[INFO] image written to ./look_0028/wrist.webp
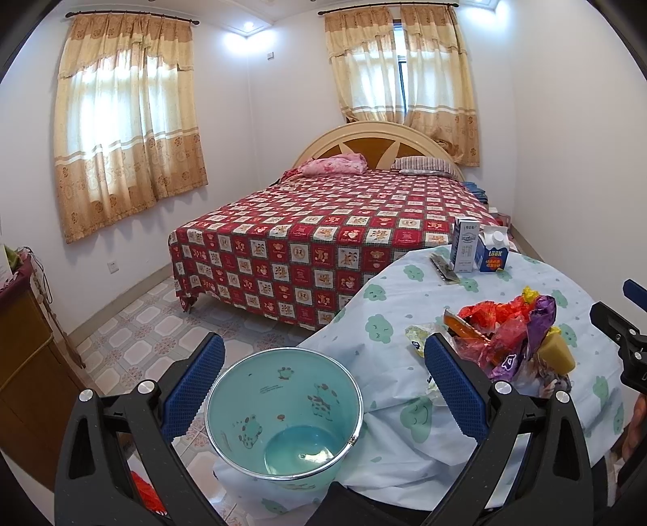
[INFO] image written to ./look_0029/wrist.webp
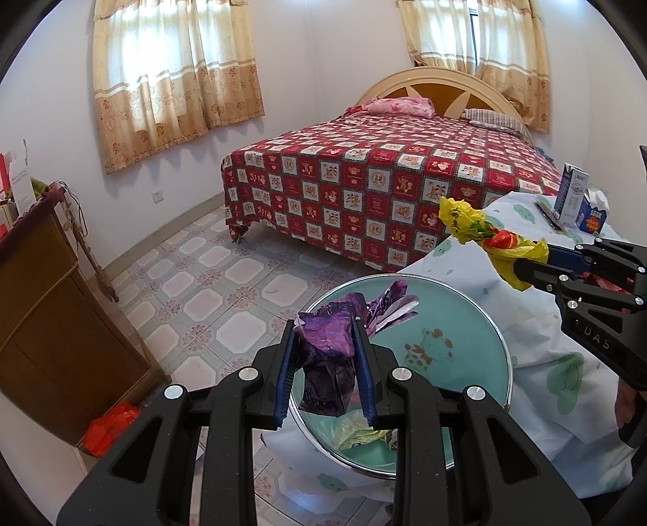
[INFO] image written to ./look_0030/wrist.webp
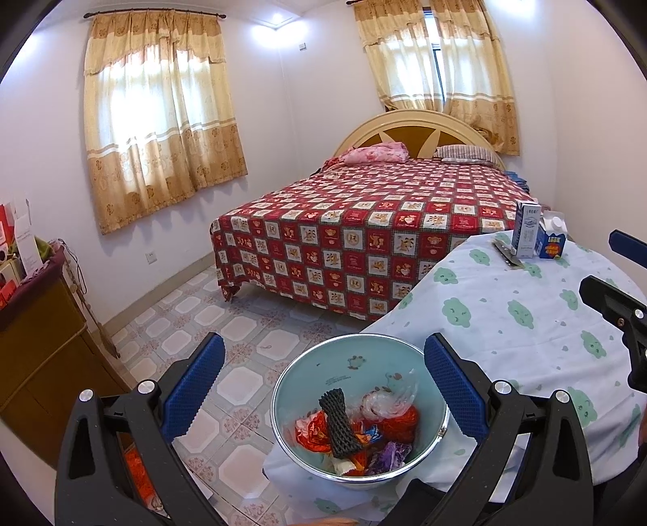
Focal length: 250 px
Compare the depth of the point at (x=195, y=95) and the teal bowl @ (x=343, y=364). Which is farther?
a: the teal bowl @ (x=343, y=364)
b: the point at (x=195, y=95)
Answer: b
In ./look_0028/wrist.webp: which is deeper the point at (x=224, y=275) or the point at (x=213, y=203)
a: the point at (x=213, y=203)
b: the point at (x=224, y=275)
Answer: a
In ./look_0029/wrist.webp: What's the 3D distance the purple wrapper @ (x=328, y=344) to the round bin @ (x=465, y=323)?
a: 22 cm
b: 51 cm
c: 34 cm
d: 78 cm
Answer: a
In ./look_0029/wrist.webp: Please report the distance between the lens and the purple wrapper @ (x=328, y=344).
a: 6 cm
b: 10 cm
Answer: b
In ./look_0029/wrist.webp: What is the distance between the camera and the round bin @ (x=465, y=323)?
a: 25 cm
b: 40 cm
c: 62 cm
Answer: a
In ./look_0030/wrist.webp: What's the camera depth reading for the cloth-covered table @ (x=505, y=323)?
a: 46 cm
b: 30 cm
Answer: b
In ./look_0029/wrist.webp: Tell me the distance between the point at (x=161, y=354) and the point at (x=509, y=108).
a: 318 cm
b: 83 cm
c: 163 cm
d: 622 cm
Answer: a
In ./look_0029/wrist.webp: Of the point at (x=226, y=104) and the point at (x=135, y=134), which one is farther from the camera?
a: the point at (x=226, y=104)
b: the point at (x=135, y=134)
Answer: a
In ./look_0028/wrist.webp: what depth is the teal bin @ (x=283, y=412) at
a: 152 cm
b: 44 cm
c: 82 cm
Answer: b
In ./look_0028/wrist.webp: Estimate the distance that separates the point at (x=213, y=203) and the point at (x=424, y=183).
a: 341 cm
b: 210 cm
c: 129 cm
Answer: b
